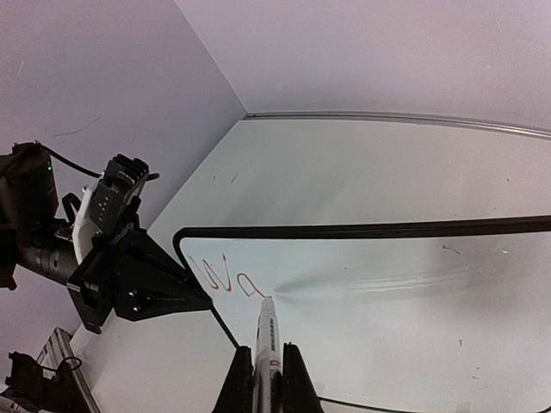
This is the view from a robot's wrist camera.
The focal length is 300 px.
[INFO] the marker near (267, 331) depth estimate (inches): 3.9
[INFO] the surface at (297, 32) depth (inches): 19.5
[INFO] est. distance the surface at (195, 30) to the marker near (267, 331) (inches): 29.1
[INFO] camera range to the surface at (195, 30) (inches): 24.8
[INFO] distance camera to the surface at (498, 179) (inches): 12.6
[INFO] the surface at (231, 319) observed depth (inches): 9.1
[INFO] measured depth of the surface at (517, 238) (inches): 3.6
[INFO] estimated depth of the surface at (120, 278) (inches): 8.3
